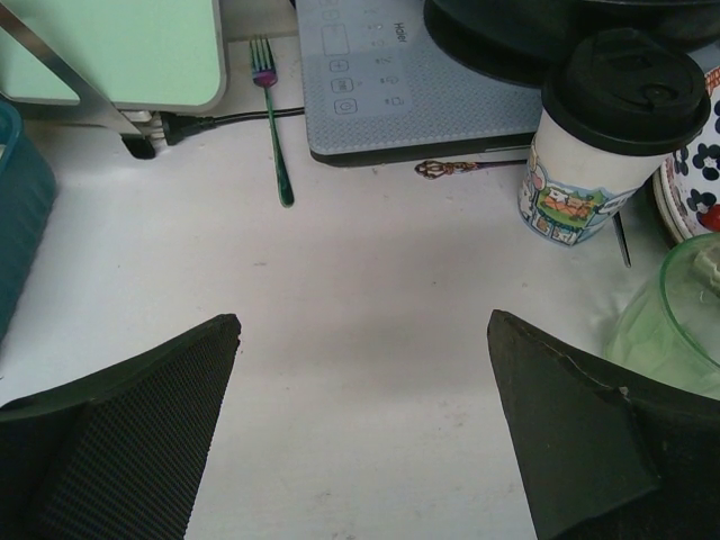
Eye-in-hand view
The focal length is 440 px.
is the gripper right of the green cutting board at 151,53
yes
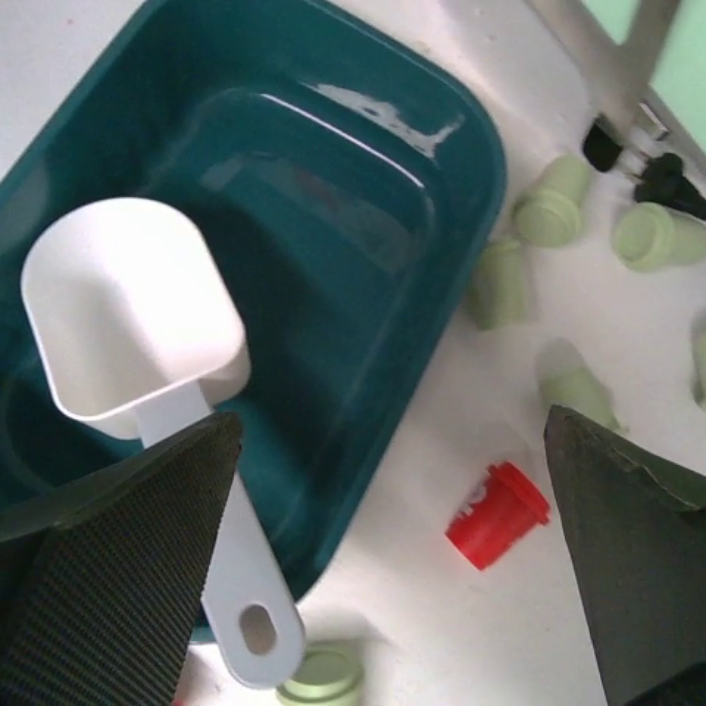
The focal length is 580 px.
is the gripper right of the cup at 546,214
no
